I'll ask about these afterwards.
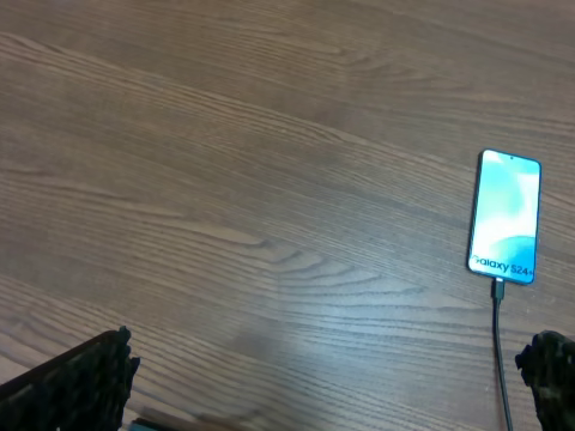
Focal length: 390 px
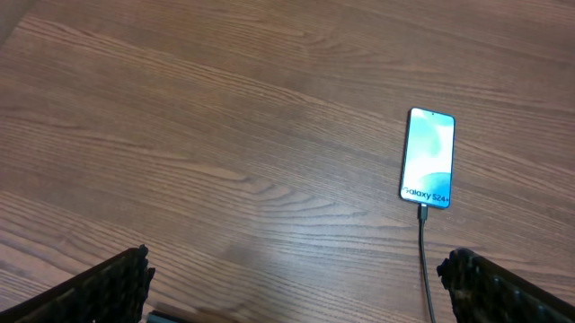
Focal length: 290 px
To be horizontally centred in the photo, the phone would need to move left.
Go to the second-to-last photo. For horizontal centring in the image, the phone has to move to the left.
